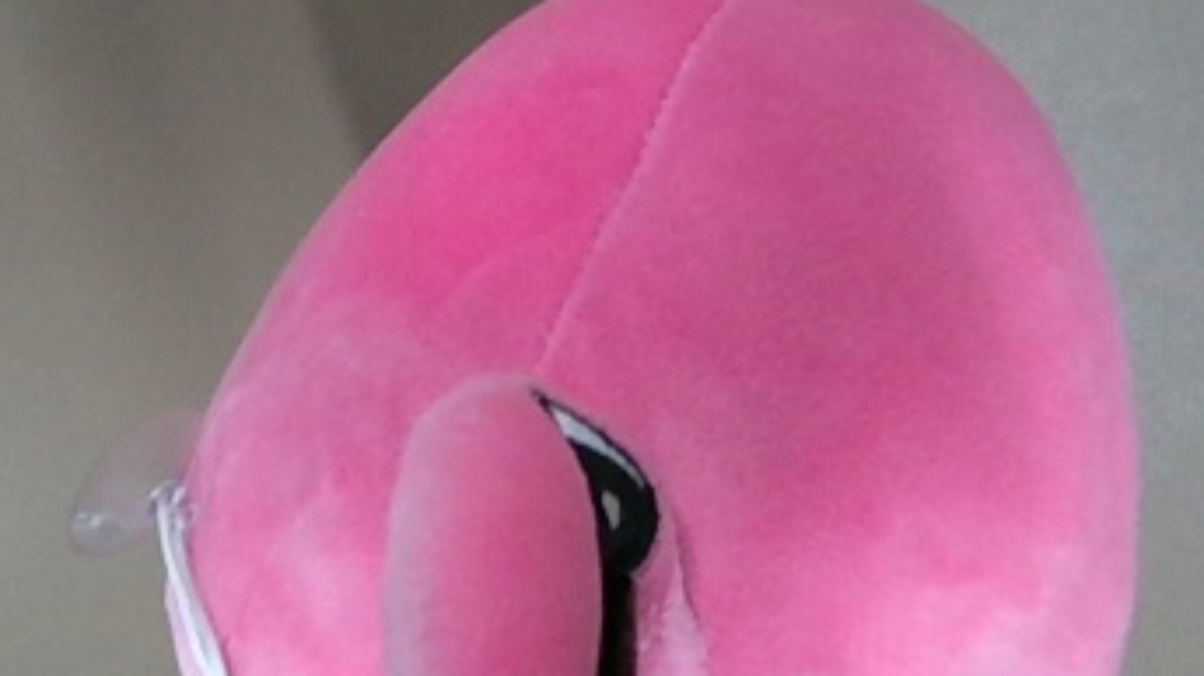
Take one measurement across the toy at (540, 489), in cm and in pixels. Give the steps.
True size ≈ 14.7 cm
Opposite edges: (172, 615), (1112, 295)
Apparent size = sqrt((1112 - 172)^2 + (615 - 295)^2) = 993 px
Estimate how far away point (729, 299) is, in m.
0.184
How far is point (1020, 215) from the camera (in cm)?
20.8
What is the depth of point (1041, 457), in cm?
19.2
